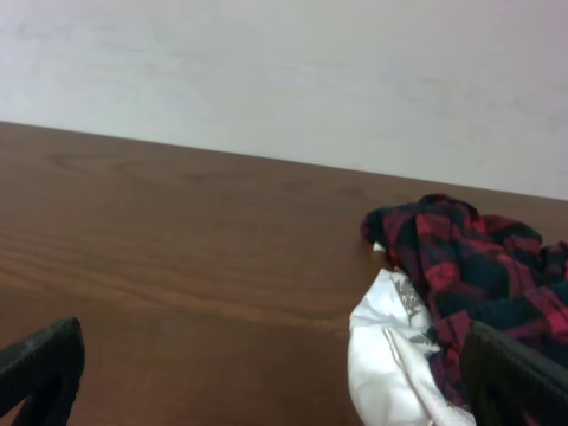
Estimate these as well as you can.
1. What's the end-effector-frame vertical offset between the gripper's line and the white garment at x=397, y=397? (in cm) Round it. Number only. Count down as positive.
15
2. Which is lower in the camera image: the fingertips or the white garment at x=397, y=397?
the white garment at x=397, y=397
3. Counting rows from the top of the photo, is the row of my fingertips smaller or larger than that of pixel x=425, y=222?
larger
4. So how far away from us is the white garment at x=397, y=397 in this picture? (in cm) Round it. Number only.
26
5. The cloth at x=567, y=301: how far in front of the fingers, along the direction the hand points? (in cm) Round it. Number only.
15
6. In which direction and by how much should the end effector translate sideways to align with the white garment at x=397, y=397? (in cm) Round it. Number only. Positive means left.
-8
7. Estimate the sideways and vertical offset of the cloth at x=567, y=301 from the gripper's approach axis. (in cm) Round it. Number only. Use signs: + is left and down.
-21, 10
